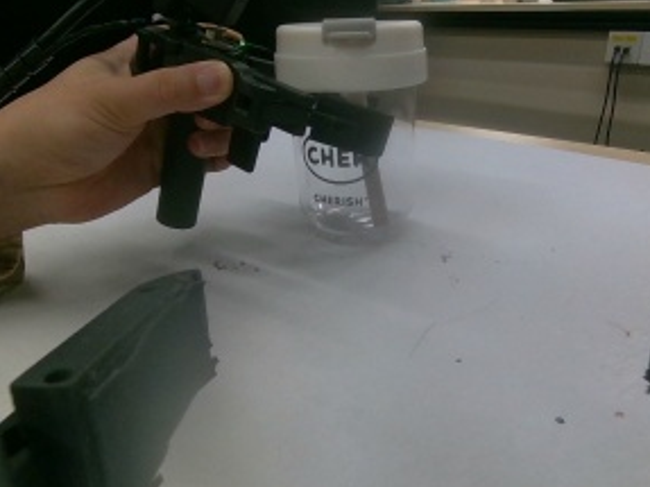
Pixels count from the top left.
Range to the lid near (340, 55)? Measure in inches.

9.6 inches or so.

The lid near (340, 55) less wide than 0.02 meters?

no

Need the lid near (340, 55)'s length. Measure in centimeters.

I'd put the lid near (340, 55) at 7.8 centimeters.

